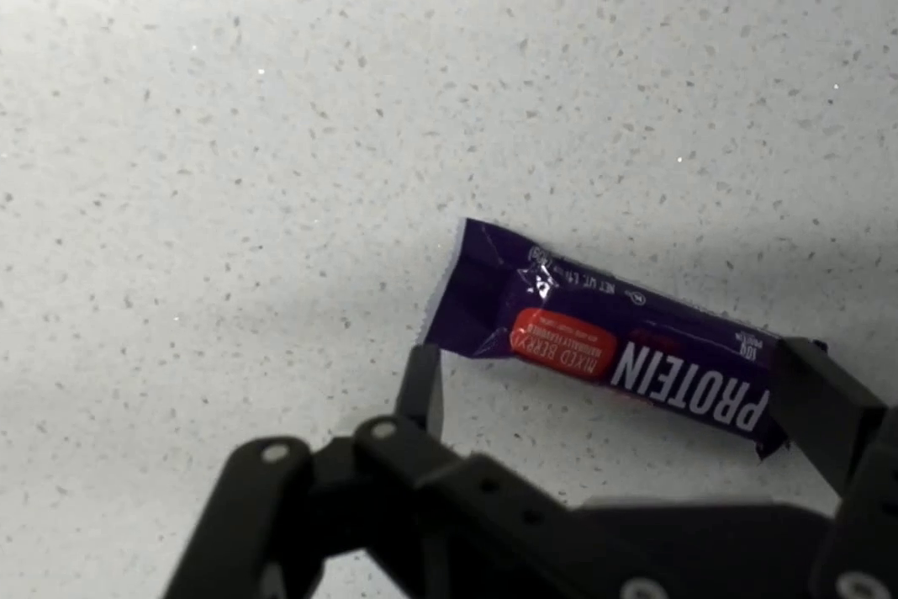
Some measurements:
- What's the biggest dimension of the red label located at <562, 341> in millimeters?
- ~36 millimeters
